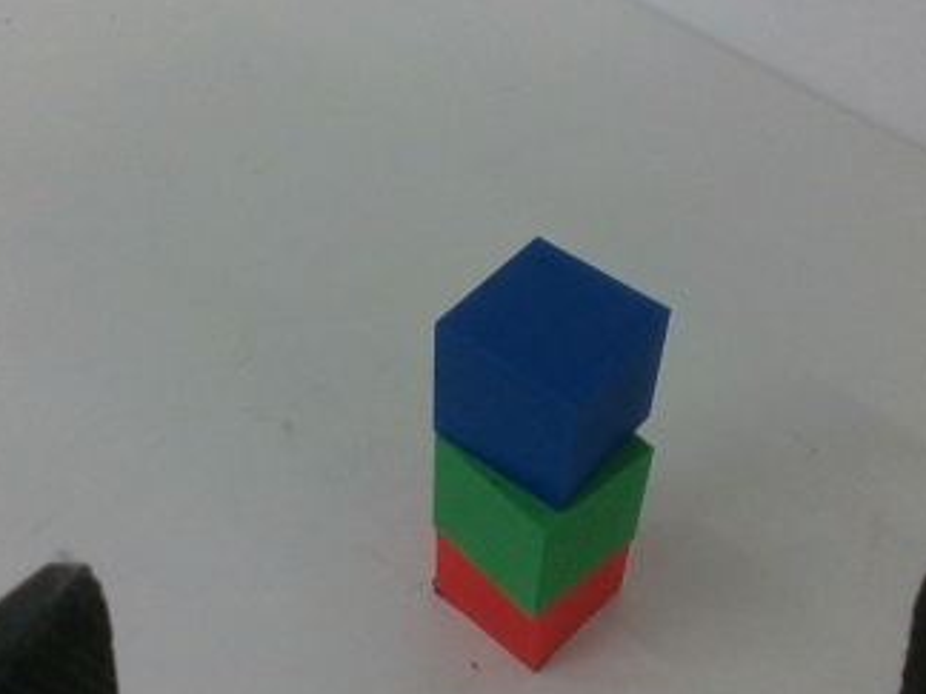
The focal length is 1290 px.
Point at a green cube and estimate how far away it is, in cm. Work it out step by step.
Pixel: (533, 546)
Endpoints: (435, 526), (635, 526)
Apparent size = 635 - 435 = 200 px
Actual size ≈ 6.8 cm
Depth = focal length × actual size / apparent size = 1290 × 6.8 / 200 = 43.9 cm
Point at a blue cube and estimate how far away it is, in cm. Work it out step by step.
Pixel: (550, 335)
Endpoints: (484, 459), (603, 274)
Apparent size = √((603 - 484)² + (459 - 274)²) = 220 px
Actual size ≈ 6.8 cm
Depth = focal length × actual size / apparent size = 1290 × 6.8 / 220 = 39.9 cm
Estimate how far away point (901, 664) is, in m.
0.47
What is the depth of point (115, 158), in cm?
64.3
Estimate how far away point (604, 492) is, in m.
0.41
